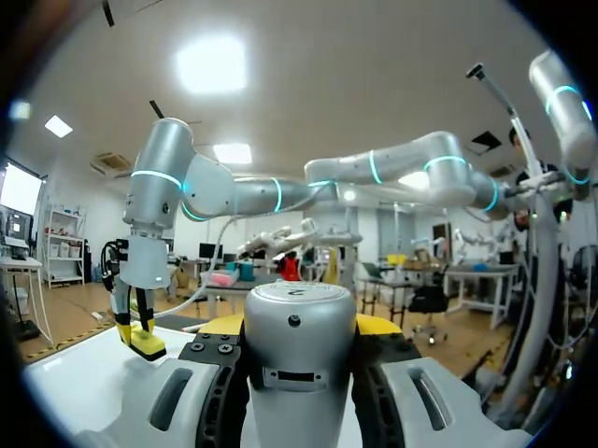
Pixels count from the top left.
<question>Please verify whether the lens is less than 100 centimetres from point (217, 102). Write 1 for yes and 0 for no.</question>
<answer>0</answer>
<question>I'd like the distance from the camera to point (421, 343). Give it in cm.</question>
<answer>Approx. 166.5 centimetres.</answer>
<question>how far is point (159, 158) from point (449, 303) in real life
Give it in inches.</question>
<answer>Approx. 170.5 inches.</answer>
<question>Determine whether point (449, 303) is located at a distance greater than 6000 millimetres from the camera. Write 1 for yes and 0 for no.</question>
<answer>0</answer>
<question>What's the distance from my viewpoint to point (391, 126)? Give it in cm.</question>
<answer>Approx. 219.6 centimetres.</answer>
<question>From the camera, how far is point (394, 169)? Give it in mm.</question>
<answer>Approx. 473 millimetres.</answer>
